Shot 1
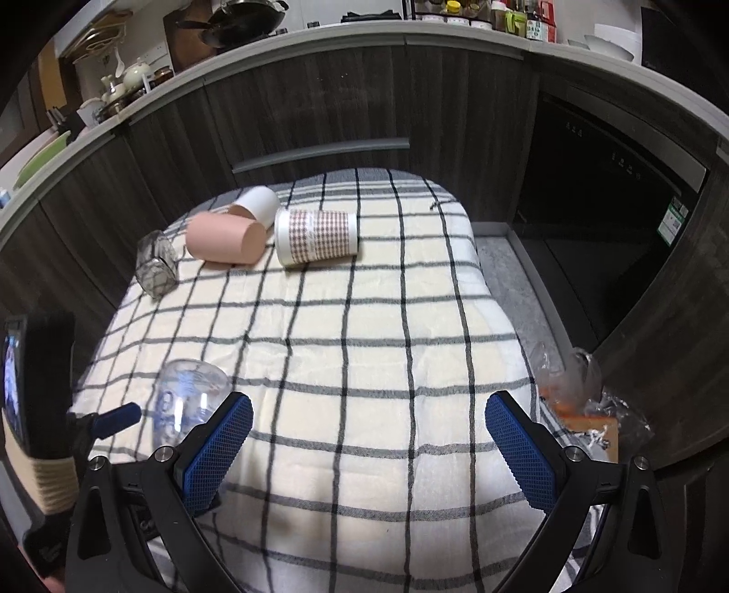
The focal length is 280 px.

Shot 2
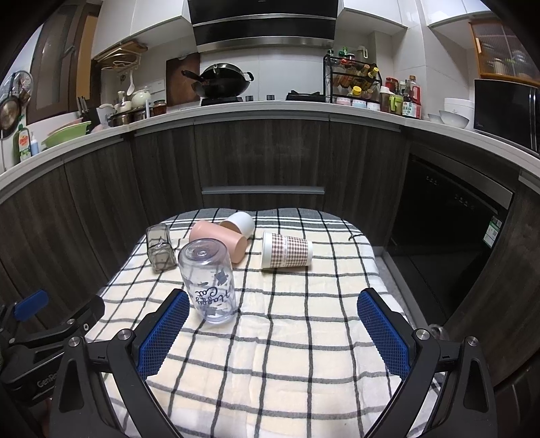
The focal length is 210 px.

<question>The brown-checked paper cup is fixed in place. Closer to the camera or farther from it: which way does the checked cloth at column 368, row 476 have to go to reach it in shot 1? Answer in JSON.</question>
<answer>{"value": "farther"}</answer>
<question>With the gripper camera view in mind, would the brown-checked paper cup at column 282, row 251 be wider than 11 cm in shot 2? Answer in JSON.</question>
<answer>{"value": false}</answer>
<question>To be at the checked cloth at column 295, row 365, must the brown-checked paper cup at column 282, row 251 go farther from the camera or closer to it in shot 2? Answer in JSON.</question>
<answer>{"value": "closer"}</answer>
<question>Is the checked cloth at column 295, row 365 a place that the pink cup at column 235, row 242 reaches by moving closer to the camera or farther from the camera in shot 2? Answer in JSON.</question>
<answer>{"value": "closer"}</answer>
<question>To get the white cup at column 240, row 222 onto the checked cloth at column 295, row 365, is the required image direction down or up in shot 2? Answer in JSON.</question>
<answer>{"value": "down"}</answer>
